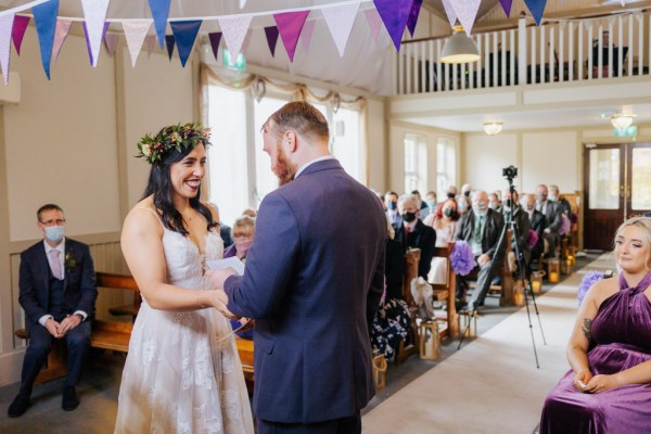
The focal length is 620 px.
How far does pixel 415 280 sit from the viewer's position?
5.02m

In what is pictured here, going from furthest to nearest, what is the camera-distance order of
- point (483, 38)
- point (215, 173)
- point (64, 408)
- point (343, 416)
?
point (483, 38) > point (215, 173) > point (64, 408) > point (343, 416)

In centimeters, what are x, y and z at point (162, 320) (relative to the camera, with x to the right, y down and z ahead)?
(-63, 40, 238)

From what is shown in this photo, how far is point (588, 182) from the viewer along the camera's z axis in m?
13.1

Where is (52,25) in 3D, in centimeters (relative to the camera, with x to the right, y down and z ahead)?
(-118, -83, 268)

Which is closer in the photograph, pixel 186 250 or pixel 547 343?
pixel 186 250

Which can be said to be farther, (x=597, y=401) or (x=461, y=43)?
(x=461, y=43)

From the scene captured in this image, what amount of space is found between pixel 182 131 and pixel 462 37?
18.4 feet

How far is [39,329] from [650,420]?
147 inches

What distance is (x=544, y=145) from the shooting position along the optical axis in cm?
1338

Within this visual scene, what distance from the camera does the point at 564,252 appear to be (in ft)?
33.0

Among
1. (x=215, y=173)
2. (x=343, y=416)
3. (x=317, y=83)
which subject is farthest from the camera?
(x=317, y=83)

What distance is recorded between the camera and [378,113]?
10.2 meters

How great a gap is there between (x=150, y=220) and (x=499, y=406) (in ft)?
8.97

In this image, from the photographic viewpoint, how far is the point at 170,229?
231 cm

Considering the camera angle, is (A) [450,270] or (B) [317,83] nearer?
(A) [450,270]

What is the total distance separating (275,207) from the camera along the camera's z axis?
166cm

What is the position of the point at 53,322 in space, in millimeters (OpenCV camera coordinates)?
(-1855, 722, 4227)

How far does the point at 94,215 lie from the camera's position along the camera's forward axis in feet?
17.9

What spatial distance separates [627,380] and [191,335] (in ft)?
5.85

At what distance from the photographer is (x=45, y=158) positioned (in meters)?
5.00

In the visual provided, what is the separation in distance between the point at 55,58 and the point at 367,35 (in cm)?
598

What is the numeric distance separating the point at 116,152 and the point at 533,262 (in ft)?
19.9
